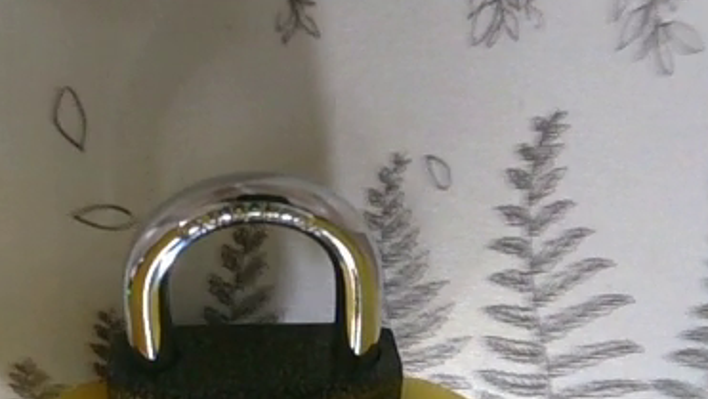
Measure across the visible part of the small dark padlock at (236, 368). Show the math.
True size ≈ 3.4 cm
Endpoints: (107, 368), (401, 368)
Apparent size = 401 − 107 = 294 px
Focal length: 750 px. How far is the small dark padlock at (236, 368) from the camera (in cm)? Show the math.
Distance = focal length × true size / apparent size = 750 × 3.4 / 294 = 8.7 cm
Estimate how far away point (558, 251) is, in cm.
9.7
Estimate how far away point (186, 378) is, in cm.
8.2
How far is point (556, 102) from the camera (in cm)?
8.8
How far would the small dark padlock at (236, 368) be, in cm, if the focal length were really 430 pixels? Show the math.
Distance = focal length × true size / apparent size = 430 × 3.4 / 294 = 5.0 cm
